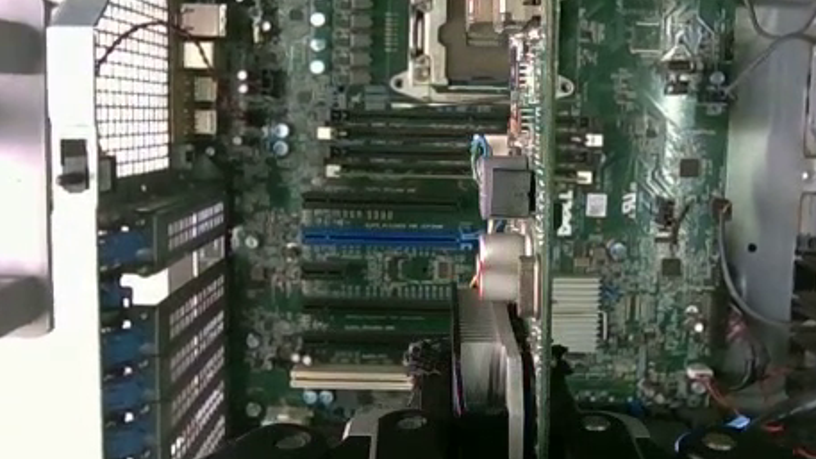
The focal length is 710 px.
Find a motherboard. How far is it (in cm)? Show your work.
Pixel: (320, 111)
Opposite edges: (204, 147), (724, 147)
Apparent size = 724 - 204 = 520 px
True size ≈ 29.7 cm
Depth = focal length · true size / apparent size = 710 · 29.7 / 520 = 40.6 cm
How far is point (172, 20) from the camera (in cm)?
36.0
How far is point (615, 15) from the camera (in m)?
0.399
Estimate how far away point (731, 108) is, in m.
0.409
